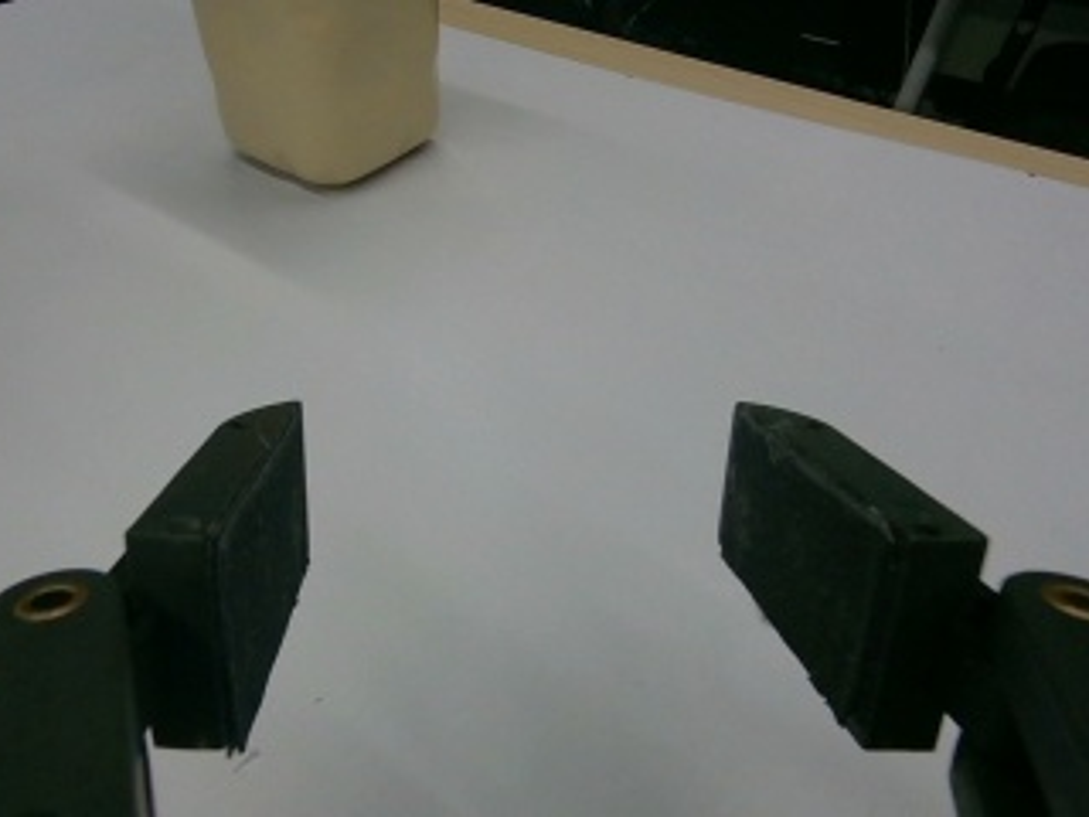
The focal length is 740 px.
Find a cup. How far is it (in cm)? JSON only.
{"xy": [321, 79], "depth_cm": 28.6}
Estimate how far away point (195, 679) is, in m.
0.07
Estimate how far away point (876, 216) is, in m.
0.31
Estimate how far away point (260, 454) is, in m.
0.08
